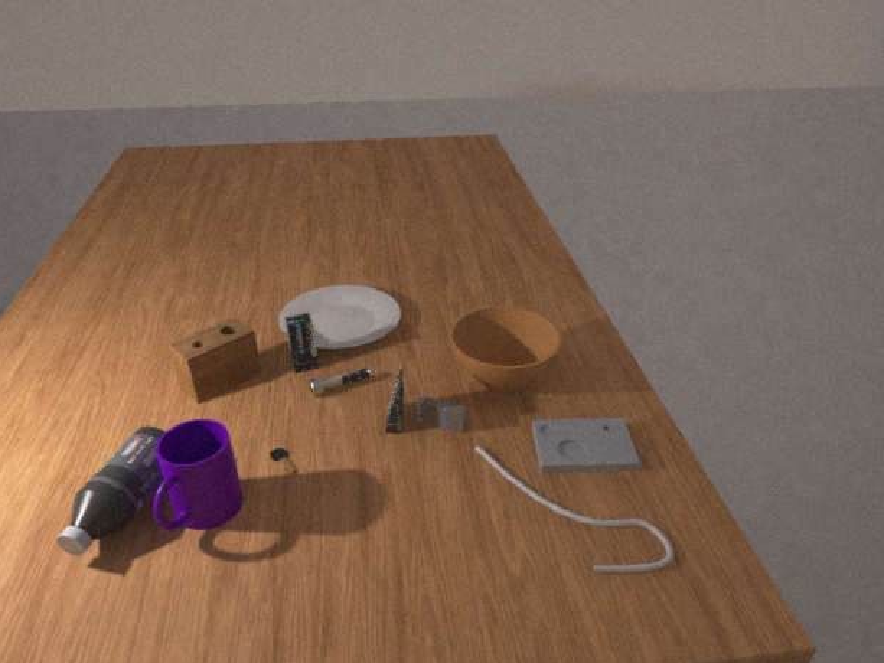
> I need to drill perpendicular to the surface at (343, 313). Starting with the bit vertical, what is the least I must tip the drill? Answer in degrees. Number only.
0
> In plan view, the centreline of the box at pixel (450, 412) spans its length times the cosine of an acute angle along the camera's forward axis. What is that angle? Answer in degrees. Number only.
70
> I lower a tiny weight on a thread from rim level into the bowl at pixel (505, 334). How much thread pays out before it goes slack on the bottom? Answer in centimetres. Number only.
7.1
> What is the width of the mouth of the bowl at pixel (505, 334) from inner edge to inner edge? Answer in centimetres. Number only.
14.8
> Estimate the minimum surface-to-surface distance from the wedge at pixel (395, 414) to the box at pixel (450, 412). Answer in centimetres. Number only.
1.9
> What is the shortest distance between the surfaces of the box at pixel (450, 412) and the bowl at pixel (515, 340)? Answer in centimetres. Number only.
5.3
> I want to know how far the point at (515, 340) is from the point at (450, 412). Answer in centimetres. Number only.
19.0
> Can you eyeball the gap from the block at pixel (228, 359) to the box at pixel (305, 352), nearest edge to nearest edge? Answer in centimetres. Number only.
4.5
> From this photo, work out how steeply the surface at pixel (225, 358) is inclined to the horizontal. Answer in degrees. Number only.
90
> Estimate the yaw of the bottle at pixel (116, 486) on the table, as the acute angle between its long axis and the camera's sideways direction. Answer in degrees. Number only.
75
